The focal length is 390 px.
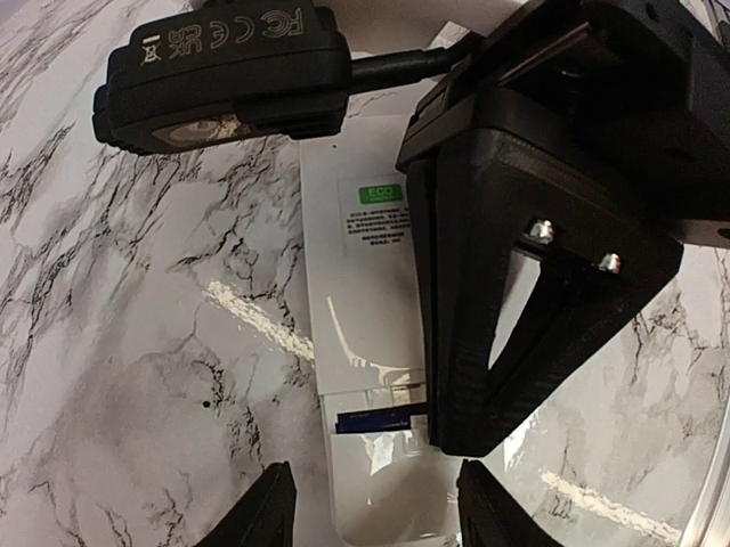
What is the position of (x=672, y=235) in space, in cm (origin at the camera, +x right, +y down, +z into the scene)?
(7.2, -1.1, 7.2)

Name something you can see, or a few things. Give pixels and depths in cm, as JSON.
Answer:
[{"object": "small label", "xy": [375, 211], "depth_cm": 13.1}, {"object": "marble table", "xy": [137, 343], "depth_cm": 13.1}]

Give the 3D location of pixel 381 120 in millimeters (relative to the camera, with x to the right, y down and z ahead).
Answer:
(4, -65, 147)

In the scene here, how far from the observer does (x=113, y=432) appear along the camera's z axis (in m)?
0.12

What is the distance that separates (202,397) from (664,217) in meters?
0.15

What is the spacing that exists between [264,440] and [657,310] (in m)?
0.17

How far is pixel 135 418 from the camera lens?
0.12 m

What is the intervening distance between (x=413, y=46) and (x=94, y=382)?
0.16 meters

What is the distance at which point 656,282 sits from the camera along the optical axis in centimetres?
7.8

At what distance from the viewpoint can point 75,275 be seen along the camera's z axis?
0.14 meters

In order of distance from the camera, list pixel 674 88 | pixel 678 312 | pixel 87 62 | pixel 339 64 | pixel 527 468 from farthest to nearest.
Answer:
pixel 87 62, pixel 678 312, pixel 527 468, pixel 339 64, pixel 674 88

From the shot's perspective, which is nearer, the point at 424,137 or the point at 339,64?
the point at 339,64

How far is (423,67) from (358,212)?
62mm

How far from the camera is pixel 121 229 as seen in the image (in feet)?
0.48

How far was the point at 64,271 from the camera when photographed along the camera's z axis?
0.14 meters

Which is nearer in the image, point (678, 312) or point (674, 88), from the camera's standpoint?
point (674, 88)

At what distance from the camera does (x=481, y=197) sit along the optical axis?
2.63 inches

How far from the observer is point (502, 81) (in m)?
0.07
